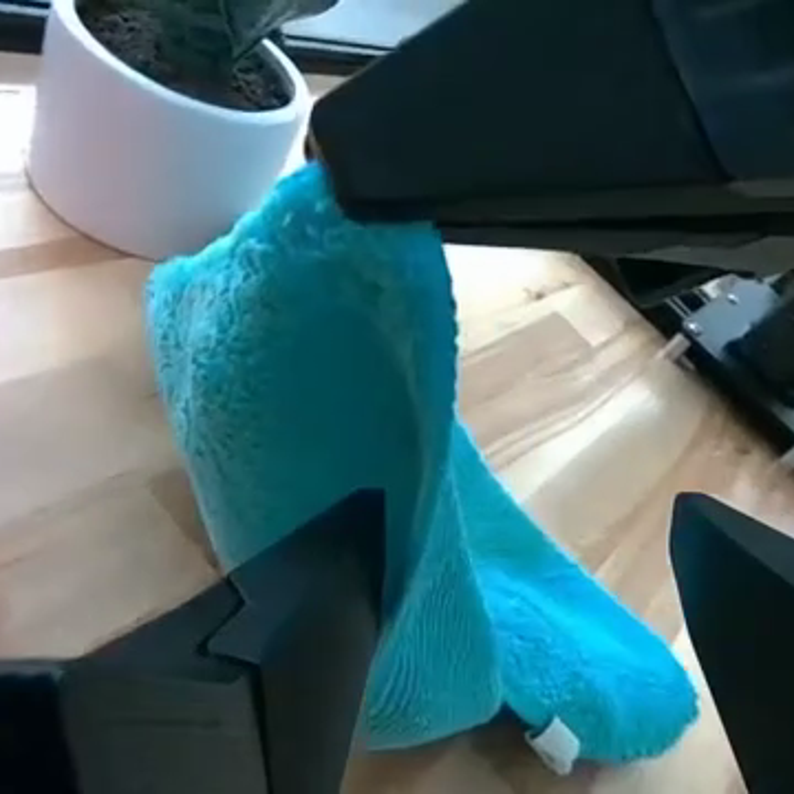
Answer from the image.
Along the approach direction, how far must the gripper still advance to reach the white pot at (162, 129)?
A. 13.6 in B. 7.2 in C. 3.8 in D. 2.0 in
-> B
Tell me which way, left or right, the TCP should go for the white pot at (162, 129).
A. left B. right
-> A
